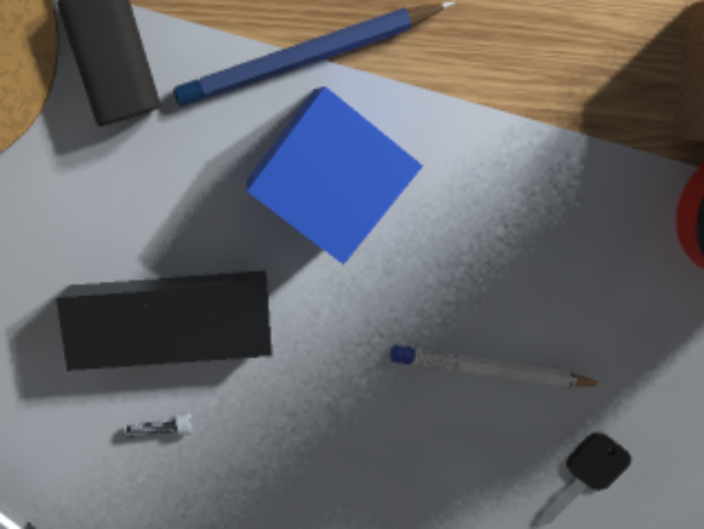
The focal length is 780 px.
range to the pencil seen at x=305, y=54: 30.6 centimeters.
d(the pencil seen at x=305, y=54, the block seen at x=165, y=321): 11.4 centimeters.
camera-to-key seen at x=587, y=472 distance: 36.0 centimeters.
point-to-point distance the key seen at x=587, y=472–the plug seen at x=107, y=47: 26.8 centimeters.
